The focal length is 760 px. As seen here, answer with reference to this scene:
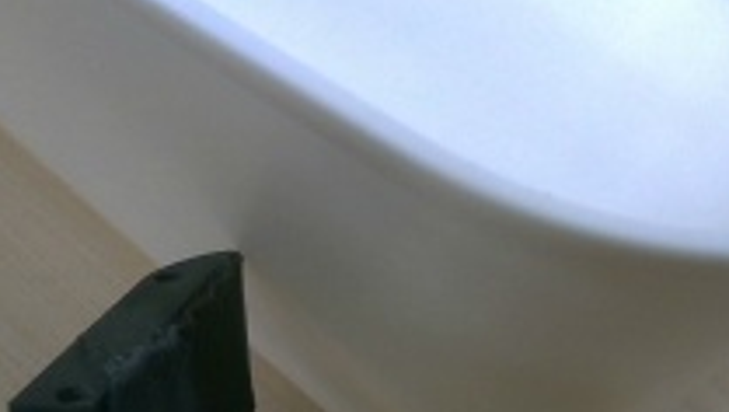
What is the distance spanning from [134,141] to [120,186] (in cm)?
2.6

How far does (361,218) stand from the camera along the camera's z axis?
7.1 centimetres

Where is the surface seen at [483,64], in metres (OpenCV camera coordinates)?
(0.030, -0.035, 0.191)

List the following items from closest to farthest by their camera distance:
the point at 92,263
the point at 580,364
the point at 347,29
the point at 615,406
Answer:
the point at 580,364 < the point at 615,406 < the point at 92,263 < the point at 347,29

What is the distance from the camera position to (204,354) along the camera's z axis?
82 mm

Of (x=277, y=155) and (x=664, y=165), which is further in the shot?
(x=664, y=165)

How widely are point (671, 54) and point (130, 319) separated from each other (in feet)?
0.540

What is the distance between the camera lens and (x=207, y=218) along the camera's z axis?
0.098 meters

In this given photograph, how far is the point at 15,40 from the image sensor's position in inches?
4.18

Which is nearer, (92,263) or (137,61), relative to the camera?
(137,61)

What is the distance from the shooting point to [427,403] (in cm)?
9.0

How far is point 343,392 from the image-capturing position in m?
0.111

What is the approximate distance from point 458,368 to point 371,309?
0.011 metres

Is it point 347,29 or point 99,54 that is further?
point 347,29

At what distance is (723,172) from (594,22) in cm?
5.4

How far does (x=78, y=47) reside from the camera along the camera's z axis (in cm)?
9.2

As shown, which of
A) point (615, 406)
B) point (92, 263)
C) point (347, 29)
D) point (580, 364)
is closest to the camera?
point (580, 364)

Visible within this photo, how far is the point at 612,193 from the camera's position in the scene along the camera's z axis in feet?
0.559

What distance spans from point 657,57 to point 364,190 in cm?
15.2

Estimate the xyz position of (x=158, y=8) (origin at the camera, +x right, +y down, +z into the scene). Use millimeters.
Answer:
(-19, -18, 73)

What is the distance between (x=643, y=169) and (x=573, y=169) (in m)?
0.017

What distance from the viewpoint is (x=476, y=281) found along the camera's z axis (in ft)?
0.215

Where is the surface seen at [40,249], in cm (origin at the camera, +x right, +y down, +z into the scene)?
(-6.3, 0.9, 15.6)
